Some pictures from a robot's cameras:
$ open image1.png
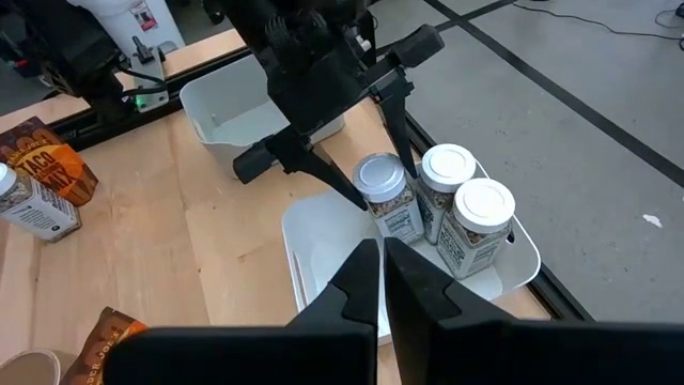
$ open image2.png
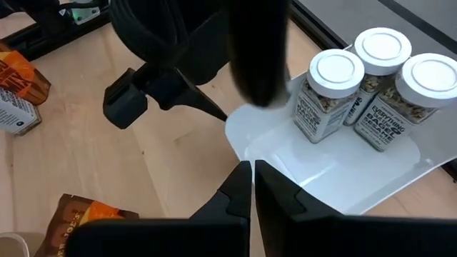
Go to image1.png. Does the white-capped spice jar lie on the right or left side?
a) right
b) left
a) right
